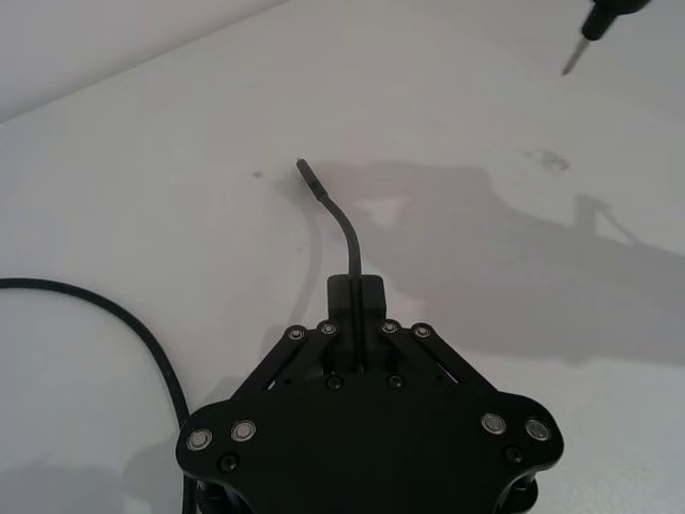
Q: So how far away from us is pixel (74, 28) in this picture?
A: 27.7 centimeters.
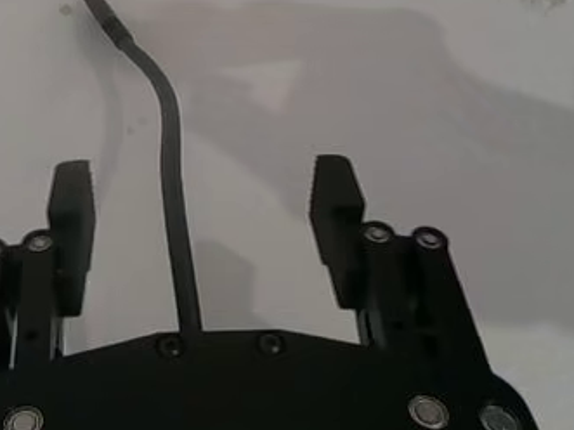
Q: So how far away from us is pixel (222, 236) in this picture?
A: 23.5 centimeters.
